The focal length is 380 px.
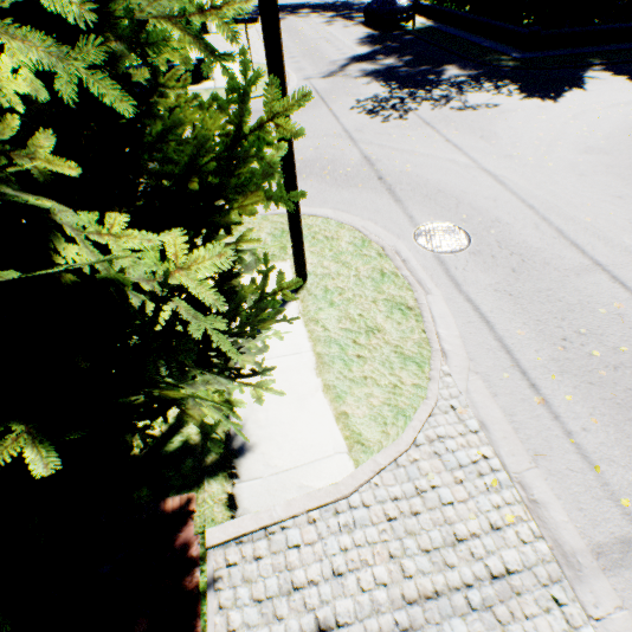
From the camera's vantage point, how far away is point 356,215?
841 cm

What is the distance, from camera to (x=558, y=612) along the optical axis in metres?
3.20

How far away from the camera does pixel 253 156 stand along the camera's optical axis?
7.59ft

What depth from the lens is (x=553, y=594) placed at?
10.8ft

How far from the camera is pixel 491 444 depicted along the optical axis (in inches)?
173

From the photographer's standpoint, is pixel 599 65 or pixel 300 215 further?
pixel 599 65

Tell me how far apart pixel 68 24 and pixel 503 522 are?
5.28 meters

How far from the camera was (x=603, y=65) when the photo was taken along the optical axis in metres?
16.5

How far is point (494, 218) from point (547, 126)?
6324 mm

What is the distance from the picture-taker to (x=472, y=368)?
5.21m

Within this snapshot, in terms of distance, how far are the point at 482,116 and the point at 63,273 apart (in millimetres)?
14060

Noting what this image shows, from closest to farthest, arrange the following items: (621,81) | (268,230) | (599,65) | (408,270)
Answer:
(408,270), (268,230), (621,81), (599,65)

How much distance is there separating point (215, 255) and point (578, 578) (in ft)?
14.2

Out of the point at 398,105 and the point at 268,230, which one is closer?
the point at 268,230

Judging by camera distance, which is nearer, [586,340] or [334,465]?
[334,465]

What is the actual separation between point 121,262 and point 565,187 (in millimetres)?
10098

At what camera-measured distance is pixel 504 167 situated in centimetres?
973

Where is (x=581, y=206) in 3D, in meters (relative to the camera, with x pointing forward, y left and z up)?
(8.13, -5.89, 2.42)

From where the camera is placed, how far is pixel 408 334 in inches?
223

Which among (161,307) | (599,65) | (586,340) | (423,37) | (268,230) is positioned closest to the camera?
(161,307)

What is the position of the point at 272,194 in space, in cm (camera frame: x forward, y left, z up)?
(261, 28, 82)

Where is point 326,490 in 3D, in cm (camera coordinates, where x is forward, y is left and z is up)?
(410, -12, -192)

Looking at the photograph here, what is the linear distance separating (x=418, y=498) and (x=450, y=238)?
209 inches
